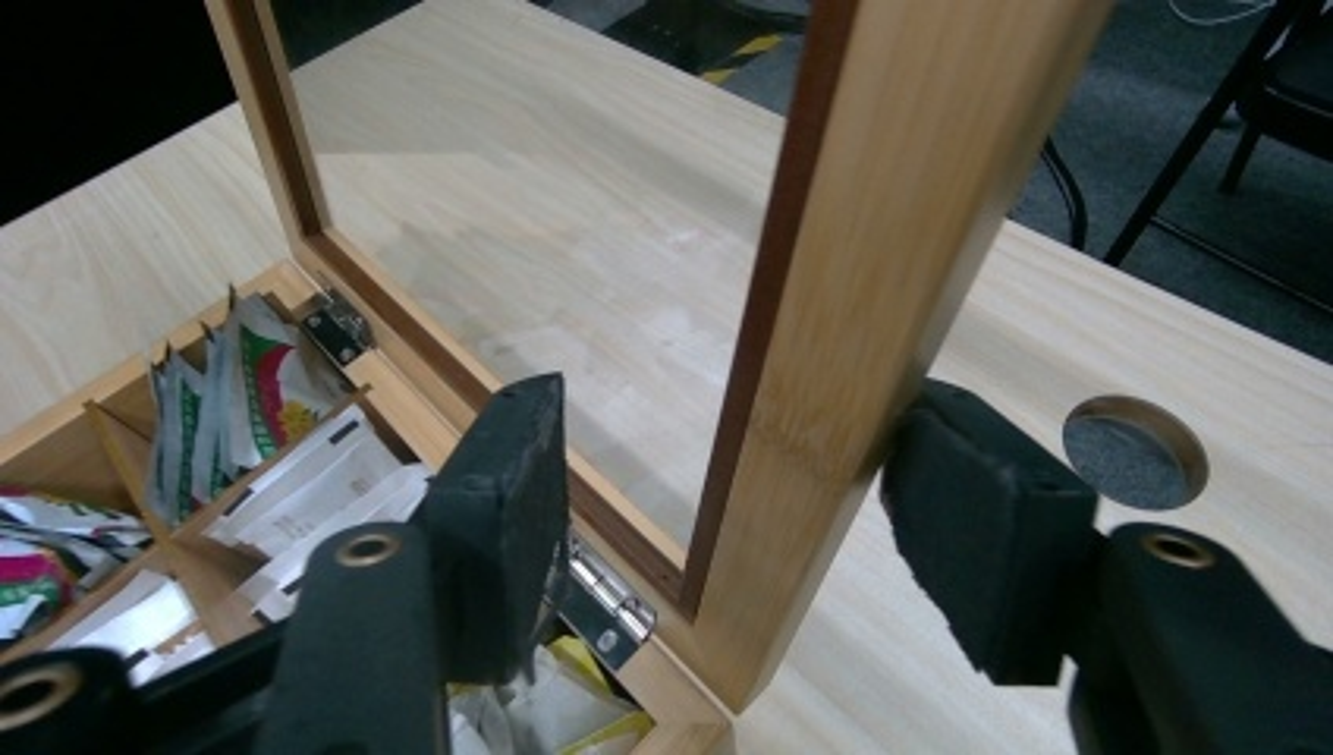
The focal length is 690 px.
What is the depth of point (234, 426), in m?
0.208
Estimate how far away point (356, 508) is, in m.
0.214
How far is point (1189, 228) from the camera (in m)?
1.107
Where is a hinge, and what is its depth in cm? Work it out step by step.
Pixel: (608, 615)
Opposite edges: (572, 624), (618, 577)
Apparent size = sqrt((618 - 572)^2 + (624 - 577)^2) = 66 px
True size: about 1.7 cm
Depth = focal length * true size / apparent size = 690 * 1.7 / 66 = 17.8 cm
